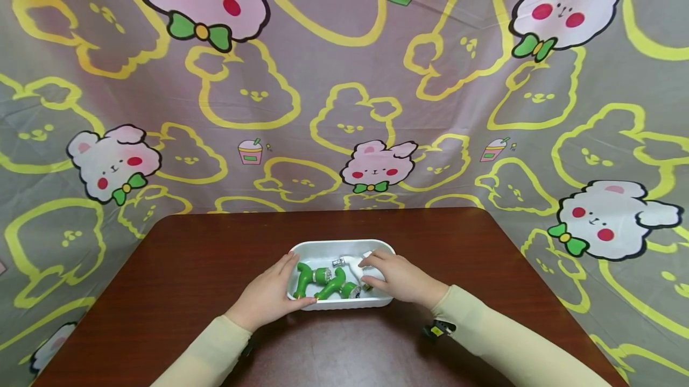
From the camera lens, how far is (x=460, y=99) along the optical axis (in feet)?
1.81

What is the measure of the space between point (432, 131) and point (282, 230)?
487 mm

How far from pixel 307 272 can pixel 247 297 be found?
163mm

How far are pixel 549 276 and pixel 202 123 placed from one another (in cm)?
86.2

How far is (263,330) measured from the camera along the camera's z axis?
0.49 metres

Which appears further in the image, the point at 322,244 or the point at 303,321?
the point at 322,244

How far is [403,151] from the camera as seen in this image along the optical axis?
623 mm

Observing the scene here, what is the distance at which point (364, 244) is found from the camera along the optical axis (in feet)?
2.06

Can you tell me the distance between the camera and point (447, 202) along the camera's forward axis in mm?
807

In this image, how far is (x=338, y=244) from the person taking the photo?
0.63 meters

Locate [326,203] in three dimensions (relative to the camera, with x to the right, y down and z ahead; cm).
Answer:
(-5.5, 3.2, 75.8)

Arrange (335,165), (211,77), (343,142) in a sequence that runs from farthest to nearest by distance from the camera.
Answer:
(335,165)
(343,142)
(211,77)

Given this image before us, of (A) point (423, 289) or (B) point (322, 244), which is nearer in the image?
(A) point (423, 289)

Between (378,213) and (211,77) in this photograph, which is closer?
(211,77)

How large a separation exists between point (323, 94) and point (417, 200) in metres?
0.45

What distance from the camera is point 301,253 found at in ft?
1.96

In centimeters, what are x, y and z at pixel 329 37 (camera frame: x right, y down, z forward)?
(-2.6, -29.6, 43.2)

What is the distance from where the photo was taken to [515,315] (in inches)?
20.04

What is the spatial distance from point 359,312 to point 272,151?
1.471 feet

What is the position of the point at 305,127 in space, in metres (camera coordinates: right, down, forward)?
(-0.087, -0.161, 0.555)

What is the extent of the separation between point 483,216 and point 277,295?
0.67 metres

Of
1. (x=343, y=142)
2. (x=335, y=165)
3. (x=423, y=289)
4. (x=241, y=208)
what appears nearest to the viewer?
(x=423, y=289)

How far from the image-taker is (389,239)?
0.69 metres
